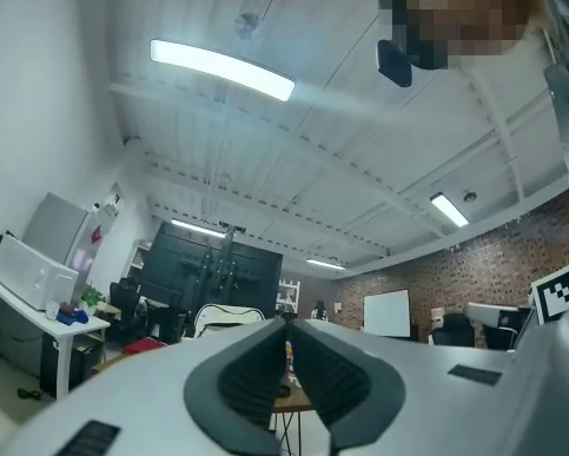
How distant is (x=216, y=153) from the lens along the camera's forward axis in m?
2.840

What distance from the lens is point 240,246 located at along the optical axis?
2.050m

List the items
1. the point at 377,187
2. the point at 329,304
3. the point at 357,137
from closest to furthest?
the point at 357,137 < the point at 377,187 < the point at 329,304

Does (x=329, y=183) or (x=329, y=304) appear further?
(x=329, y=304)

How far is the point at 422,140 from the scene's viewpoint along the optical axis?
202.9cm

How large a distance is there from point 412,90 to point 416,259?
4.394m

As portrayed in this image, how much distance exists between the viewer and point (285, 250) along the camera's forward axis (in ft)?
19.769

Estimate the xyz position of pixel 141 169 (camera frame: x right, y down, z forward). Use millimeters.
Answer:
(-2951, -1234, 3038)

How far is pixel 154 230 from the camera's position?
4950mm

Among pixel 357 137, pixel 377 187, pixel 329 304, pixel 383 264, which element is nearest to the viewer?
pixel 357 137

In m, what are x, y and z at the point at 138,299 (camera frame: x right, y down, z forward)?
(-2.799, 1.358, 2.707)

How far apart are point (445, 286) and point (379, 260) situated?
2.275m

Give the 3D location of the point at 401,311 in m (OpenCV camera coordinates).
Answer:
(2.757, 1.977, 3.508)

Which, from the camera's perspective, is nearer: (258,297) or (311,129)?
(258,297)

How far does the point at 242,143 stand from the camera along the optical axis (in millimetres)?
2627

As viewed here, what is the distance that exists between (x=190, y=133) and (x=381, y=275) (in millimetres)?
6196

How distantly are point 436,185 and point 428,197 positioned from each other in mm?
361

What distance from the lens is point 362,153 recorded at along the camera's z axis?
2484mm

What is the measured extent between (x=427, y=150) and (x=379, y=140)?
789 mm

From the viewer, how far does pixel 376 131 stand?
2111 millimetres

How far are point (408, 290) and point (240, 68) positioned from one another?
500.0 centimetres

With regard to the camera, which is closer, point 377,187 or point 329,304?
point 377,187

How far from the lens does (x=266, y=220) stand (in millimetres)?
4689
